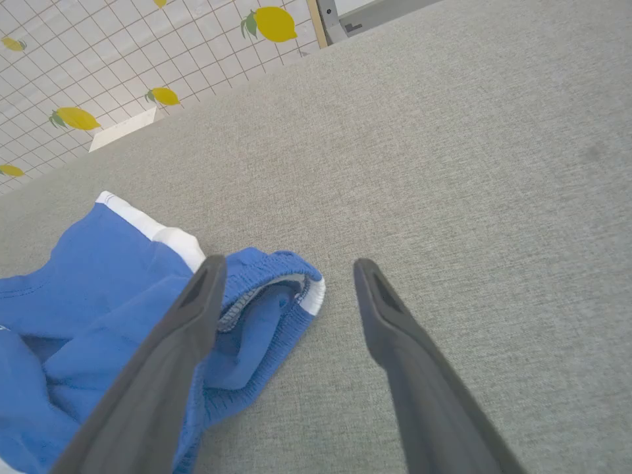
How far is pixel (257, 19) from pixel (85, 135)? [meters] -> 0.589
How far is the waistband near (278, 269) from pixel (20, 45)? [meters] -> 0.938
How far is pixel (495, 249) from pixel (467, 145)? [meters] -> 0.073
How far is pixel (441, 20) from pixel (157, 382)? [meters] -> 0.355
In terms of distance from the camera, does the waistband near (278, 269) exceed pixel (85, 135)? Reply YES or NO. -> NO
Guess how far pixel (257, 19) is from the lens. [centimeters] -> 71.5
